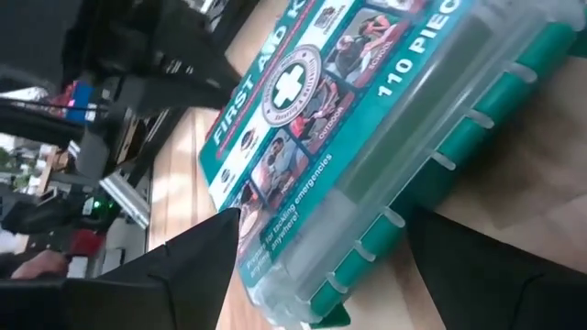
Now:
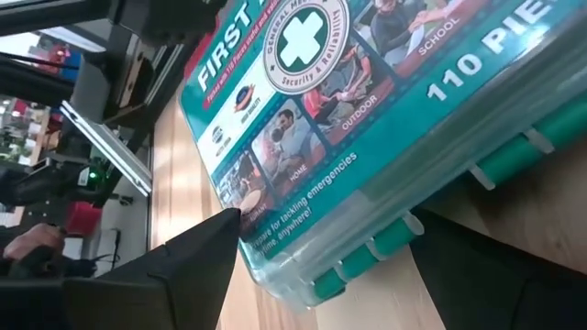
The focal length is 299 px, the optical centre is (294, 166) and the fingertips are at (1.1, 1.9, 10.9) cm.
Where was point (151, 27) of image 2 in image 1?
[144, 108]
